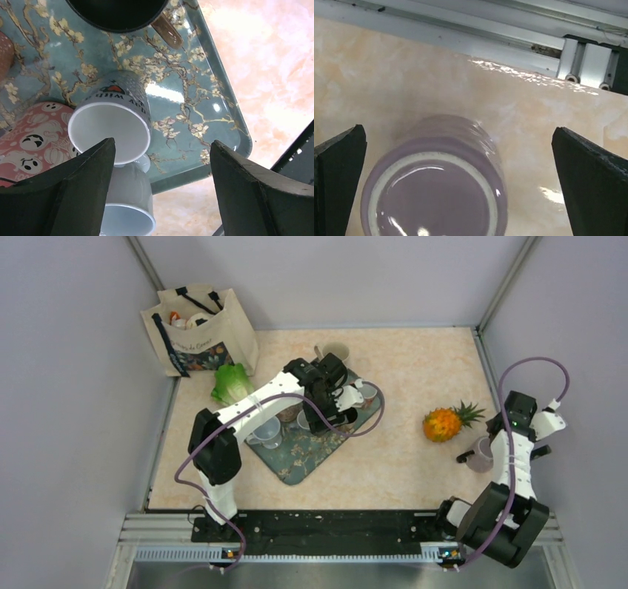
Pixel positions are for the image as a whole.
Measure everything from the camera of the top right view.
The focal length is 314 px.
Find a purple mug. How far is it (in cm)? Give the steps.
Pixel: (434, 193)
Edge pixels: (363, 188), (505, 188)
Apparent span = 505 − 363 = 142 px
Actual span ≈ 7.7 cm
Depth = focal length × actual span ÷ apparent span = 314 × 7.7 ÷ 142 = 17.0 cm
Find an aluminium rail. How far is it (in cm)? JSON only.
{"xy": [450, 24], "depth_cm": 26.6}
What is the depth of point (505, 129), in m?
0.251
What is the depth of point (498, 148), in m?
0.252
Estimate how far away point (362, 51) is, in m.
0.253
